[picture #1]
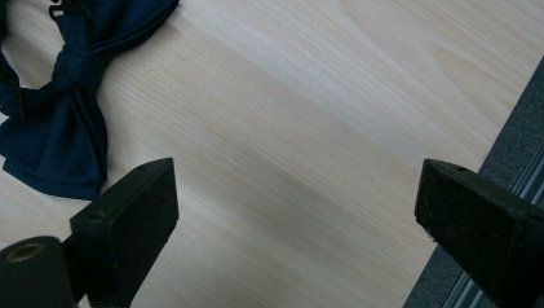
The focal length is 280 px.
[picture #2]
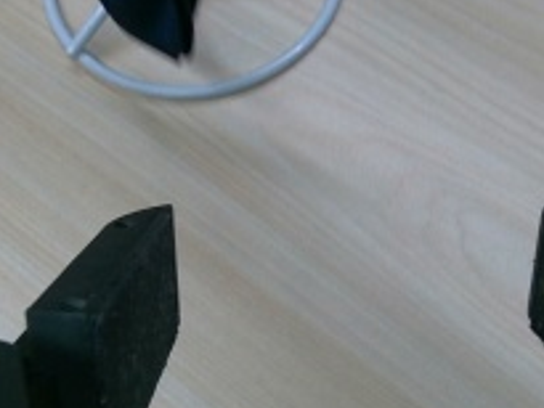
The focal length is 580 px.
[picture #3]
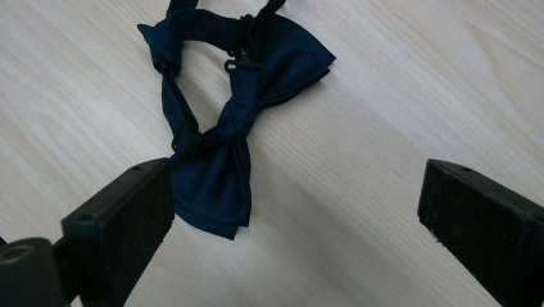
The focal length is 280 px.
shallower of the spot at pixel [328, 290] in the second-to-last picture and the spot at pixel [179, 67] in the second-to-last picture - the spot at pixel [328, 290] in the second-to-last picture
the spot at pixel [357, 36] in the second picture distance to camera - 25.0 cm
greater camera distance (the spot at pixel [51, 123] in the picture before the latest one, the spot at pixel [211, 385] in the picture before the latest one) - the spot at pixel [51, 123] in the picture before the latest one
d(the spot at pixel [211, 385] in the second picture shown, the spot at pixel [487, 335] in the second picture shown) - 10.2 cm
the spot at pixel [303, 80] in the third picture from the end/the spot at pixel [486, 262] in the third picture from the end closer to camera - the spot at pixel [486, 262] in the third picture from the end
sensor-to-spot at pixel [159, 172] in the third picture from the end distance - 8.3 cm
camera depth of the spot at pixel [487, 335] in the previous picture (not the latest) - 20.6 cm
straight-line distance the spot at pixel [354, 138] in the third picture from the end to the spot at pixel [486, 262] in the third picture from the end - 9.2 cm
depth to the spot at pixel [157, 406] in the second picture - 20.7 cm
